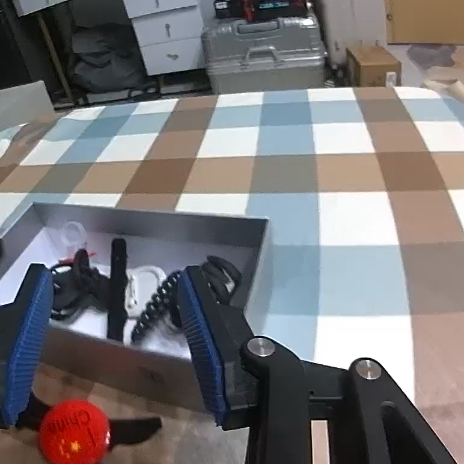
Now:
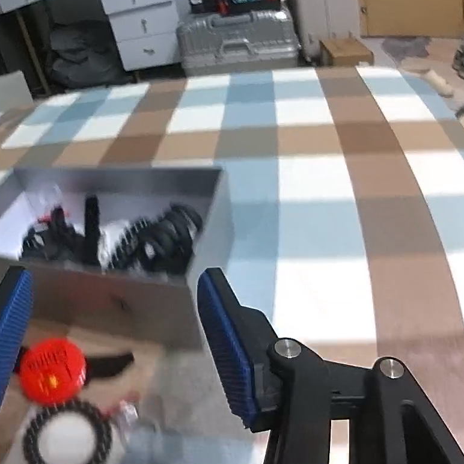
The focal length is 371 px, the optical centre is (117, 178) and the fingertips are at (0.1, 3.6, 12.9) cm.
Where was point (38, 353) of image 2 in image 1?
[59, 413]
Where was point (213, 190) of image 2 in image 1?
[258, 245]
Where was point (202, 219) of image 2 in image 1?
[241, 275]
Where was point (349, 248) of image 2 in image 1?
[391, 302]
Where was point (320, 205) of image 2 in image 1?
[362, 250]
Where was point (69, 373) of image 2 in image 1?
[92, 438]
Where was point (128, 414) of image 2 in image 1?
out of view
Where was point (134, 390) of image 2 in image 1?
[161, 463]
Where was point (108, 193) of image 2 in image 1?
[137, 236]
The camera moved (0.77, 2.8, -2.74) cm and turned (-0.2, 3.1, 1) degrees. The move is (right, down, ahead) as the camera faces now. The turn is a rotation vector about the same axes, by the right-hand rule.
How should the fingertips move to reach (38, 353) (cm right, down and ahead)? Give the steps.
Match in image 1: (59, 413)
Lens distortion: too large to triangulate
Estimated depth ~ 20.3 cm
Right of the camera ~ -4.7 cm
Down from the camera ~ 10.5 cm
From the fingertips = (right, down, depth) - fingertips = (-4.7, 10.5, 20.3) - (0.1, 3.6, 12.9) = (-4.8, 6.9, 7.4) cm
Would the fingertips close on that exact spot? no
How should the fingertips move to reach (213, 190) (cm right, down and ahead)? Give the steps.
Match in image 1: (258, 245)
Lens distortion: too large to triangulate
Estimated depth ~ 24.0 cm
Right of the camera = (x - centre x) * depth / focal length = (213 - 117) * 24.0 / 371 = 6.2 cm
Down from the camera = (y - centre y) * depth / focal length = (190 - 178) * 24.0 / 371 = 0.8 cm
From the fingertips = (right, down, depth) - fingertips = (6.2, 0.8, 24.0) - (0.1, 3.6, 12.9) = (6.1, -2.8, 11.1) cm
Would the fingertips close on that exact spot? no
